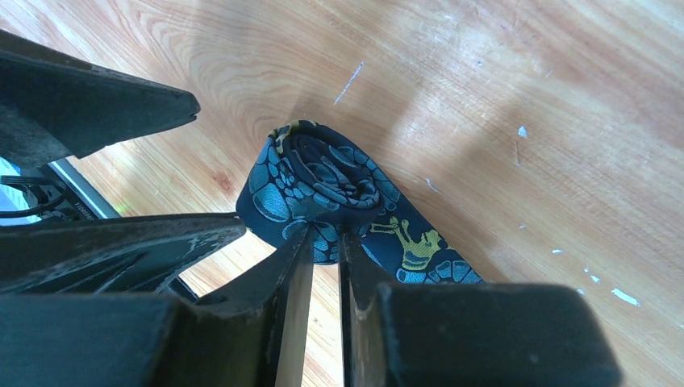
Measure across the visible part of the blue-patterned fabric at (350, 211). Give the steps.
Real size: about 10.2 cm
Endpoints: (255, 164), (477, 275)
Size in pixels = sqrt((477 - 255)^2 + (275 - 164)^2) = 248 px
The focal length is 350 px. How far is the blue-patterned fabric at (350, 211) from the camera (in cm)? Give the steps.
Depth = focal length * real size / size in pixels = 350 * 10.2 / 248 = 14.4 cm
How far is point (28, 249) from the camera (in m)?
0.081
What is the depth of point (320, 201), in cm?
13.2
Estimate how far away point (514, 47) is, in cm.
11.5
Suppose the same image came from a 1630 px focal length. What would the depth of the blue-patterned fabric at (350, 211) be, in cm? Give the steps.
Depth = focal length * real size / size in pixels = 1630 * 10.2 / 248 = 67.0 cm
